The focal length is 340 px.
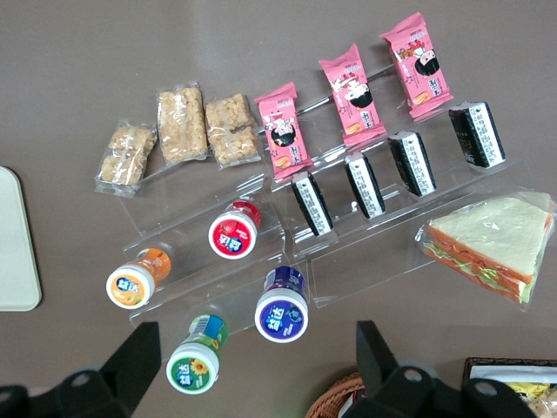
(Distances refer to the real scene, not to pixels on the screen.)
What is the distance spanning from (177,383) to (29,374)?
496 mm

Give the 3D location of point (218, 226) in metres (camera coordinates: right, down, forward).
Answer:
(-0.074, 0.020, 0.388)

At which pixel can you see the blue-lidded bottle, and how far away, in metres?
(282, 313), 0.340 metres

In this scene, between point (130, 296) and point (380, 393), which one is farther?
point (130, 296)

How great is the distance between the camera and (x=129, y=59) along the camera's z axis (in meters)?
0.52

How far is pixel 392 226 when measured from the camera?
54.6 cm

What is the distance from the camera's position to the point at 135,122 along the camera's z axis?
0.53 meters

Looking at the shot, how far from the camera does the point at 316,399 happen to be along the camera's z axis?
63.2 cm

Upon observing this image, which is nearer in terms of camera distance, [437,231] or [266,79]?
[437,231]

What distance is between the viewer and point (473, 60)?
0.49m

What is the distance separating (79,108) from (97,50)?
96 mm

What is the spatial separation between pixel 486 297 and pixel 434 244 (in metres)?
0.28

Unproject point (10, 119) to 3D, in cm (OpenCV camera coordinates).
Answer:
(-44.6, -14.7, 54.5)

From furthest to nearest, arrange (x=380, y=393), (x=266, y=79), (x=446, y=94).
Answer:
(x=266, y=79) → (x=446, y=94) → (x=380, y=393)

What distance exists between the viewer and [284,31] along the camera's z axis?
1.622ft

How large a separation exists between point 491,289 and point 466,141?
17.9cm

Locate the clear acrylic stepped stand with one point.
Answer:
(262, 253)

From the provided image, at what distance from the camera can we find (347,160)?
403mm

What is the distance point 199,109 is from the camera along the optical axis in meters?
0.50
